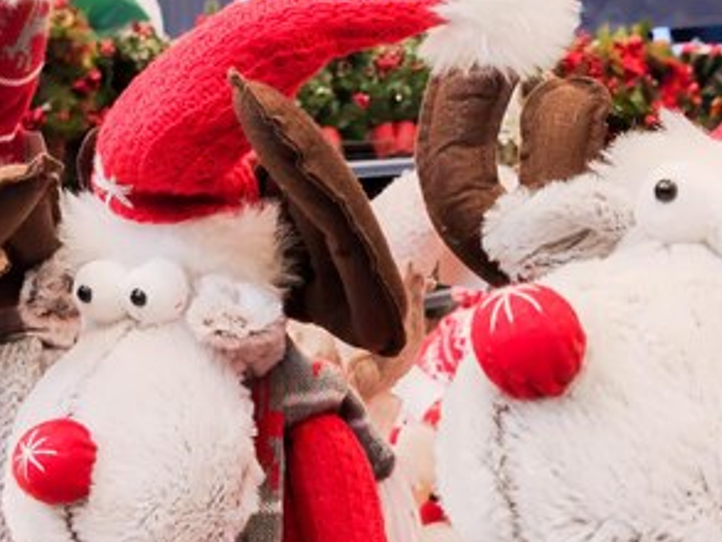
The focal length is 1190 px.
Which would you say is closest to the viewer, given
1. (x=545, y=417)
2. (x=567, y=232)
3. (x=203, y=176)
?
(x=545, y=417)

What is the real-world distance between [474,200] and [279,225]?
0.61ft

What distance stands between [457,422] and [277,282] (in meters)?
0.31

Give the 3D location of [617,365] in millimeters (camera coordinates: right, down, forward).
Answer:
(129, 48, 606)

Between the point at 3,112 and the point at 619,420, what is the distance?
2.35 ft

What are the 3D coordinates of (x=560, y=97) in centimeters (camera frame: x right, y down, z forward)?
(13, -11, 80)

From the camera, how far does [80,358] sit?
853mm

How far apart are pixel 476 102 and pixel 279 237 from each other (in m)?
0.20

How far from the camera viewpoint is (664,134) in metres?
0.75

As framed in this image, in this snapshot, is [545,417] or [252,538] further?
[252,538]

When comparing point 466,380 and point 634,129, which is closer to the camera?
point 466,380

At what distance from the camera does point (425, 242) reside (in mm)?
1523

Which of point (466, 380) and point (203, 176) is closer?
point (466, 380)

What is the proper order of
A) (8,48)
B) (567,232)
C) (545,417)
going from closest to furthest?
(545,417)
(567,232)
(8,48)

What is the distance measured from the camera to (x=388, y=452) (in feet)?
3.30

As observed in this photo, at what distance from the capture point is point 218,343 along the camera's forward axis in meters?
0.85

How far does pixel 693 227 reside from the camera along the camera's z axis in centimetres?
68

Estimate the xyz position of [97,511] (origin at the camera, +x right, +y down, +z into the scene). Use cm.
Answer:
(-17, 15, 76)

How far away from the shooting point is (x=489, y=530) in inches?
24.2

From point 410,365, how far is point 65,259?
796 millimetres

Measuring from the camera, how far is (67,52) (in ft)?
6.54

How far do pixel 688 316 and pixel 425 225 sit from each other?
89 cm

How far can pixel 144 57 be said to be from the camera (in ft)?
7.04
